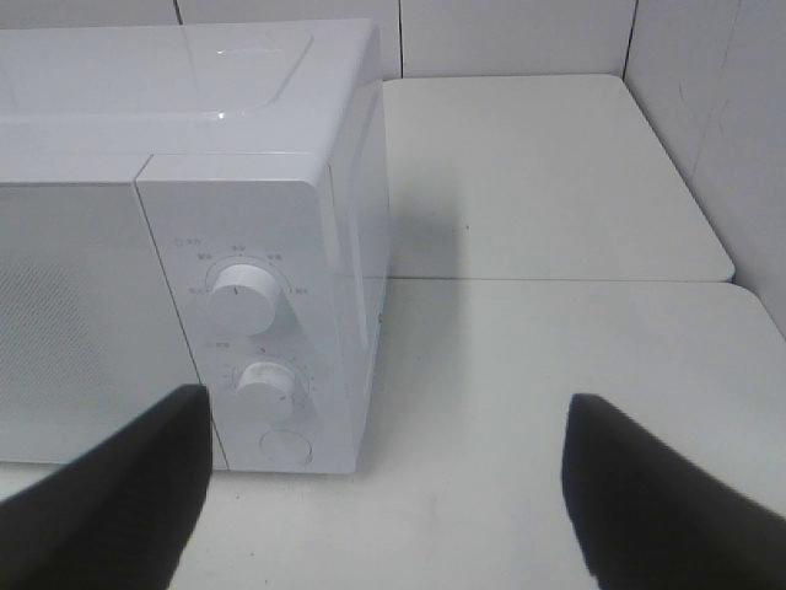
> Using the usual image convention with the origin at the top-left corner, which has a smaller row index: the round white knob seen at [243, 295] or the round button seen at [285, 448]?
the round white knob
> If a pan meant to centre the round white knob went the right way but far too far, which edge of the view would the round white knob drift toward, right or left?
right
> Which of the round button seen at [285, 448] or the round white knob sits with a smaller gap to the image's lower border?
the round button
